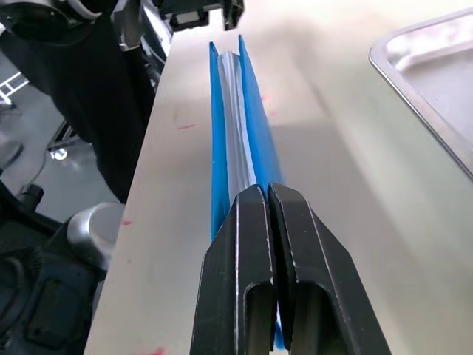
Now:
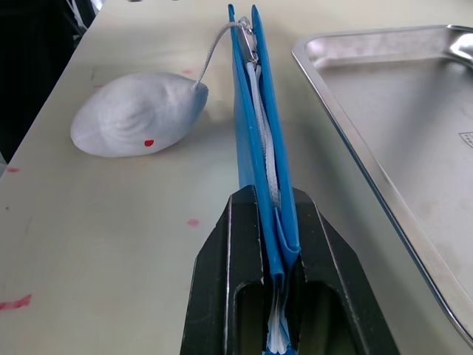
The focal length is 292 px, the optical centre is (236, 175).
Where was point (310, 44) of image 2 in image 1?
[389, 44]
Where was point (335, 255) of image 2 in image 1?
on the gripper
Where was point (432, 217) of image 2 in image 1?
out of view
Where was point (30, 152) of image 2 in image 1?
[138, 202]
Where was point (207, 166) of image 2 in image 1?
hidden
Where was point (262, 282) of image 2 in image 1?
on the gripper
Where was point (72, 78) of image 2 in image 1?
[158, 122]
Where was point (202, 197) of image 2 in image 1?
hidden
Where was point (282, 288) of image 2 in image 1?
on the gripper
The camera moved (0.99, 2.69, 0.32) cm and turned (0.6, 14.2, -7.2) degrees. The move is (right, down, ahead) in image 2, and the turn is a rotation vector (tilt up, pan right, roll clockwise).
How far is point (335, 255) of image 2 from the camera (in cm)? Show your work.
Same point in image 1: it moves with the camera, so can't triangulate
Depth ~ 6.4 cm
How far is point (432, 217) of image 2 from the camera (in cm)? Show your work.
Same point in image 1: out of view, so can't triangulate
Depth ~ 16.3 cm
